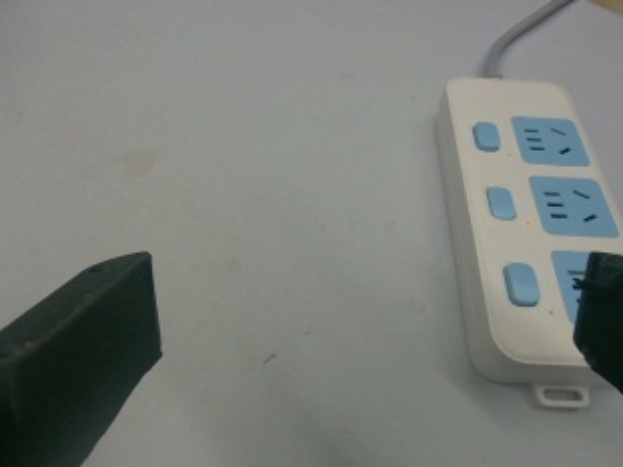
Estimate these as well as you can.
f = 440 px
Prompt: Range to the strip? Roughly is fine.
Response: About 8 in.

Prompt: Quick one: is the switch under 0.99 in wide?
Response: Yes.

